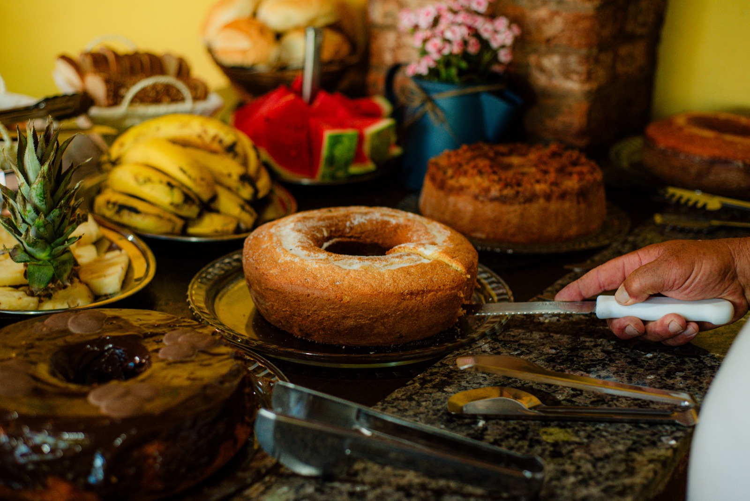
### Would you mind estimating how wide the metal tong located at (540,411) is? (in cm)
4.1 cm

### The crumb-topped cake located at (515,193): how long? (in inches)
9.2 in

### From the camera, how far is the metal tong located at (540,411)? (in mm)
939 mm

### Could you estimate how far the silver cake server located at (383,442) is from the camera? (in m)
0.821 m

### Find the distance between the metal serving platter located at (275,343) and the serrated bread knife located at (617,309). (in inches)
13.7 in

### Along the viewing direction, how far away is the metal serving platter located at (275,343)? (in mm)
1046 mm

